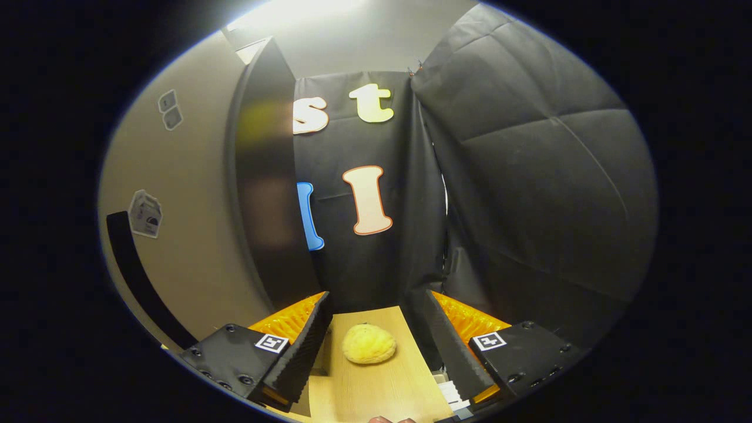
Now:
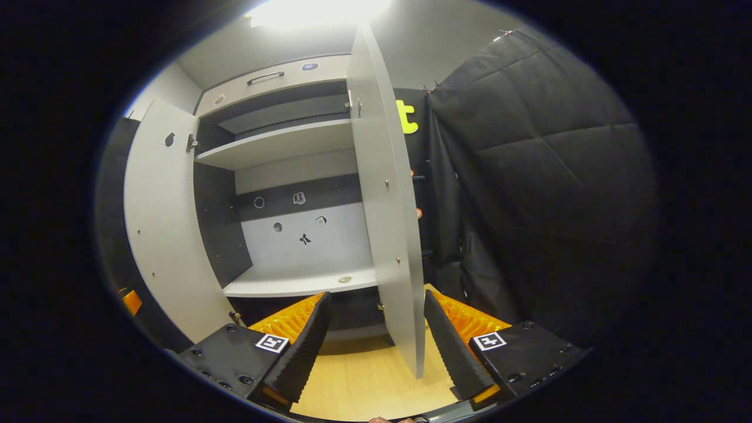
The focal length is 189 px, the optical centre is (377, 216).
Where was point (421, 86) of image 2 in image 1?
[405, 69]
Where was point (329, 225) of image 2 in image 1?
hidden
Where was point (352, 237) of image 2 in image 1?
hidden
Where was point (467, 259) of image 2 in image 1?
[450, 280]
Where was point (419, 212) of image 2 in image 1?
[390, 222]
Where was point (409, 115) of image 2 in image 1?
[383, 100]
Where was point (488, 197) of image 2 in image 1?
[478, 206]
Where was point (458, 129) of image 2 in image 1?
[441, 113]
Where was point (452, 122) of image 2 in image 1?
[434, 105]
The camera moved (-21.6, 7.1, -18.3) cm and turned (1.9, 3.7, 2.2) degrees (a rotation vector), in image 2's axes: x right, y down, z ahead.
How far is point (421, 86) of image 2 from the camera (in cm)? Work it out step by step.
Same point in image 1: (405, 69)
Lens distortion: too large to triangulate
Estimated depth ≈ 92.9 cm
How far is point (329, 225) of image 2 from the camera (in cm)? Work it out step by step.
Same point in image 1: hidden, so can't triangulate
Estimated depth ≈ 65.5 cm
